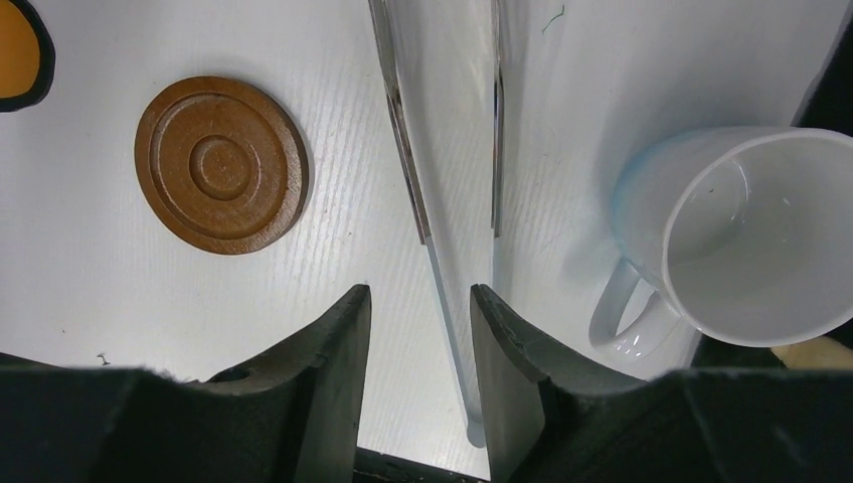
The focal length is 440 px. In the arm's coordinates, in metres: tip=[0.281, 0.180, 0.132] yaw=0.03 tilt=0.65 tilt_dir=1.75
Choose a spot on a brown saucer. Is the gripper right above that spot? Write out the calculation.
Brown saucer: pixel (220, 148)
Going straight down, the gripper lands at: (443, 222)
Gap right in the image ≈ -0.137 m
Gap up in the image ≈ 0.044 m
Image right, in the arm's axes = (cos(yaw), sin(yaw)) = (cos(0.03), sin(0.03)) = (1.000, 0.030)
Image up, in the arm's axes = (-sin(yaw), cos(yaw)) = (-0.030, 1.000)
Move = gap right × image right + gap up × image up = -0.137 × (1.000, 0.030) + 0.044 × (-0.030, 1.000) = (-0.138, 0.040) m
New position = tip + move = (0.281, 0.180) + (-0.138, 0.040) = (0.143, 0.220) m
Distance to move = √((-0.138)² + 0.040²) = 0.144 m
Lined up (within 0.02 m)? 0.144 ≥ 0.02, so no
